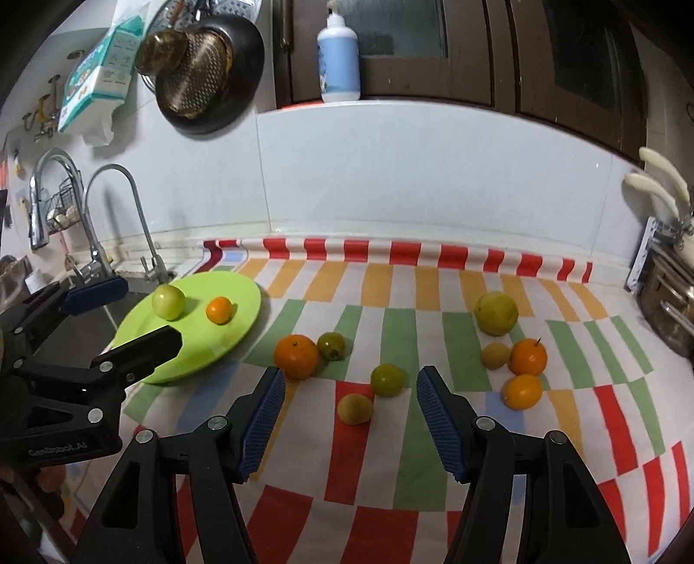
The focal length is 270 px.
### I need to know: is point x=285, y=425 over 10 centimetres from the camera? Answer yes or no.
yes

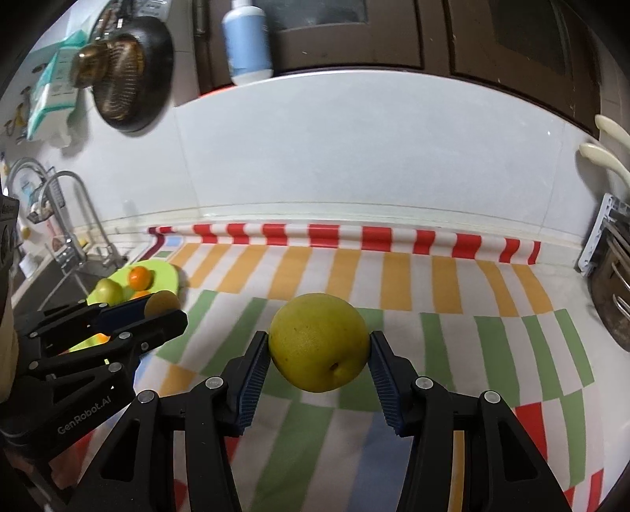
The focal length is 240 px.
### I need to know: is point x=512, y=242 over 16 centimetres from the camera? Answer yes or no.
yes

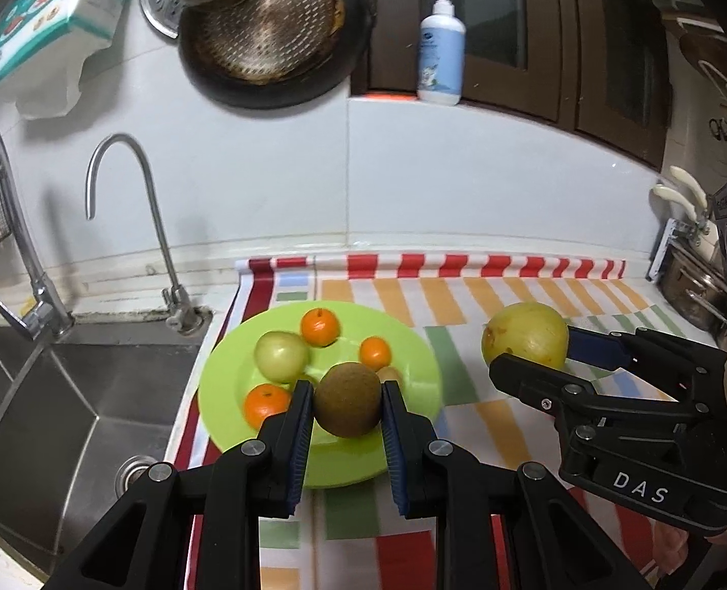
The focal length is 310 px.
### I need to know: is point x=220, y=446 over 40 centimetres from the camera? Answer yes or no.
no

